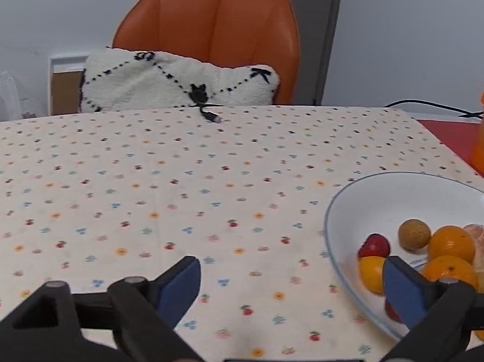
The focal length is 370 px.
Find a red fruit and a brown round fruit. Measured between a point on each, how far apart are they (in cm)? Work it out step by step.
Red fruit: pixel (374, 246), depth ≈ 24.9 cm
Brown round fruit: pixel (414, 234), depth ≈ 27.0 cm
Offset in the image plane ≈ 3.7 cm
Depth offset = 27.0 − 24.9 = 2.1 cm
Total distance = √(offset in the image plane² + depth offset²) = √(3.7² + 2.1²) = 4.3 cm
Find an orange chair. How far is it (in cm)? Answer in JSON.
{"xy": [214, 36], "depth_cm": 85.5}
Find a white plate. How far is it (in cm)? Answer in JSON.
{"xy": [346, 202], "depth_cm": 27.8}
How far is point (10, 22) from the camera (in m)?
1.12
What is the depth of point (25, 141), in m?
0.34
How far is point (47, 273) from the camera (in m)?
0.21
